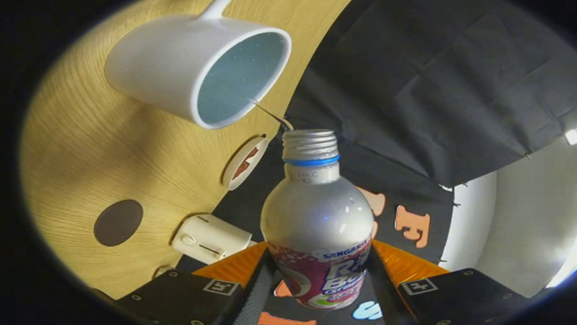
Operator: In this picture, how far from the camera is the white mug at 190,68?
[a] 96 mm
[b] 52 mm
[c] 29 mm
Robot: [b]
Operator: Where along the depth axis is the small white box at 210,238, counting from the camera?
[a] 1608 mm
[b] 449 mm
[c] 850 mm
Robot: [b]
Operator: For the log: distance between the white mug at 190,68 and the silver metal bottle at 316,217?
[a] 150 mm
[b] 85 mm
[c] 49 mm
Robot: [b]
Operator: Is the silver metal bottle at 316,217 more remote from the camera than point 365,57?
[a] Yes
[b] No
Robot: [b]
